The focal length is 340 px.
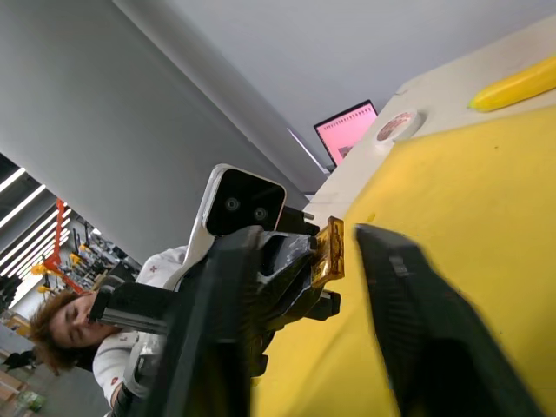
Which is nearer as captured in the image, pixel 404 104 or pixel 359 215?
pixel 359 215

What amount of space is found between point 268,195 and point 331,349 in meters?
0.21

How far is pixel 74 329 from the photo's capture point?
0.95 meters

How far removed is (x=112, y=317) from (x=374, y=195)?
46.4 centimetres

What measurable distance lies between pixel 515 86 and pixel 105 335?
1115 mm

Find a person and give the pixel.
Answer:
(69, 330)

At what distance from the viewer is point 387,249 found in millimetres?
78

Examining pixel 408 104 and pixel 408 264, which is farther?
pixel 408 104

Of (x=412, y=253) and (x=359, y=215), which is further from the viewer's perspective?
(x=359, y=215)

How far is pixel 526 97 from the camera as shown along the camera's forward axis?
1.471 ft

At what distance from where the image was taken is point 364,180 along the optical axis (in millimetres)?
630

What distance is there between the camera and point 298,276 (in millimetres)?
109

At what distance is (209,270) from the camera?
74mm

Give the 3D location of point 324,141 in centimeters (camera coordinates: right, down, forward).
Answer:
(19.2, -25.6, 133.7)

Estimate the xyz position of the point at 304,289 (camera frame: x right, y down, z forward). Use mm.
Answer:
(9, 27, 109)

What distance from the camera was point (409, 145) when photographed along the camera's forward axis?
571 mm

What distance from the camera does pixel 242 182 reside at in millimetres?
208

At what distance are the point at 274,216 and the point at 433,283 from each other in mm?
147
